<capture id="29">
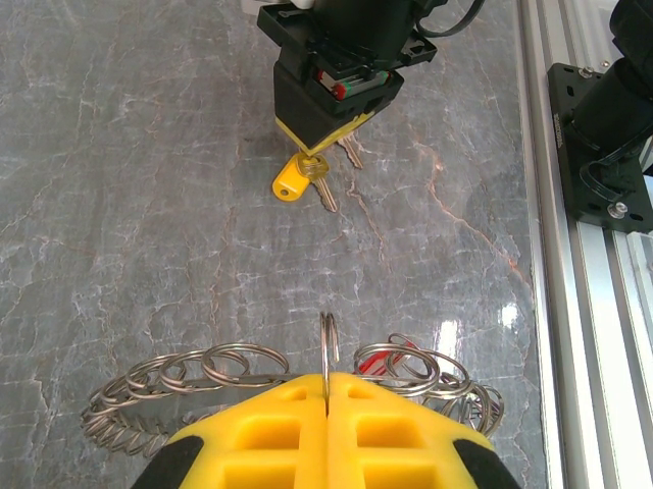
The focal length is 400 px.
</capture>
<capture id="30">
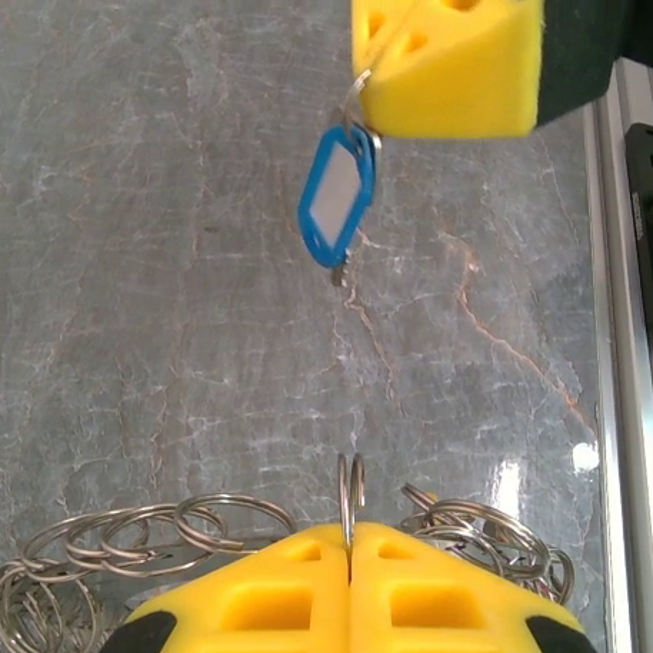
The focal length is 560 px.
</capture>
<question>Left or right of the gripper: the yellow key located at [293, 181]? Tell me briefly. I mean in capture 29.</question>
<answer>I'm going with left.</answer>
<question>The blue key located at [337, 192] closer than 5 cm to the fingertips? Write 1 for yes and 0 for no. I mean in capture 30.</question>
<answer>0</answer>
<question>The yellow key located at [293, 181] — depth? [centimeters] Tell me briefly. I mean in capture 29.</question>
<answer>Roughly 28.6 cm from the viewpoint.</answer>
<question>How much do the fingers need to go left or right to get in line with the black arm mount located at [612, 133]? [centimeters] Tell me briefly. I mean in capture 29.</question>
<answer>23.3 cm to the right.</answer>
